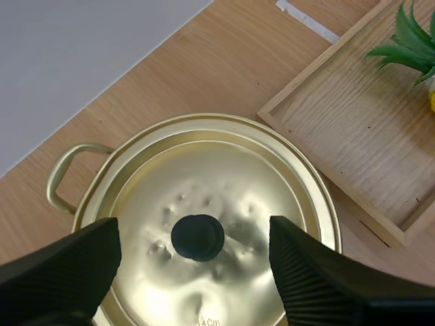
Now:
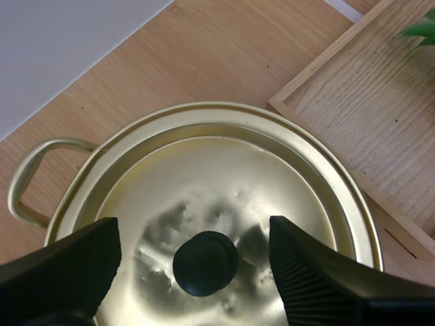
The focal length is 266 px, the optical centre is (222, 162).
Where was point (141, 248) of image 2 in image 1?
[148, 228]
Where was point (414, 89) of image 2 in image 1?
[385, 100]
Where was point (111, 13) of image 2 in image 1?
[125, 41]
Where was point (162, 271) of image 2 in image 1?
[164, 246]
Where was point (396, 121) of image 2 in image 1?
[369, 127]
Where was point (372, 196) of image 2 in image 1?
[347, 193]
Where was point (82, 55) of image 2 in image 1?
[101, 77]
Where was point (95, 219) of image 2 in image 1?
[112, 208]
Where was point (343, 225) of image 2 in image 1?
[311, 210]
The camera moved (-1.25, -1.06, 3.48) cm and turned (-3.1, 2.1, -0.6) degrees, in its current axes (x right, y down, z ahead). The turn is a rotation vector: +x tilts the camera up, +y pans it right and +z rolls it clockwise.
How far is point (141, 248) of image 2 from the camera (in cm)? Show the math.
Match in image 1: (148, 228)
Lens distortion: small
Without the rotation = (148, 228) rotated by (3.1, -2.1, 0.6) degrees = (138, 213)
Disparity in y = 213 − 248 = -35 px
Pixels from centre = 213 − 162 = 51 px
Depth = (focal length × move down − pixels from centre × move ahead) ÷ disparity = (266 × (-1.06) − 51 × 3.48) ÷ (-35) = (-281.96 − 177.48) ÷ (-35) = -459.44 ÷ (-35) = 13.1 cm
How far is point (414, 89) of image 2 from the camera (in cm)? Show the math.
Match in image 1: (385, 100)
Lens distortion: small
Without the rotation = (385, 100) rotated by (3.1, -2.1, 0.6) degrees = (375, 88)
Disparity in x = 375 − 414 = -39 px
Pixels from centre = 375 − 222 = 153 px
Depth = (focal length × move right − pixels from centre × move ahead) ÷ disparity = (266 × (-1.25) − 153 × 3.48) ÷ (-39) = (-332.5 − 532.44) ÷ (-39) = -864.94 ÷ (-39) = 22.2 cm
